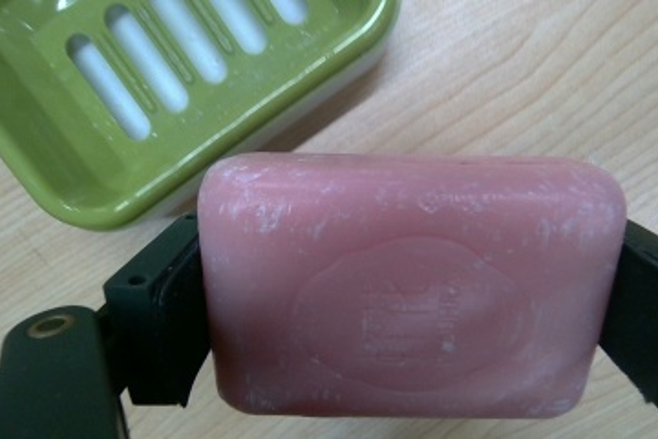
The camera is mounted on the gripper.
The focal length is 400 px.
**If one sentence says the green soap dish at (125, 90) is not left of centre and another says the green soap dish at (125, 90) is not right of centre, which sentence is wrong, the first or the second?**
the first

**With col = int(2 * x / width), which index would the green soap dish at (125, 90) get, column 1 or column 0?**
column 0

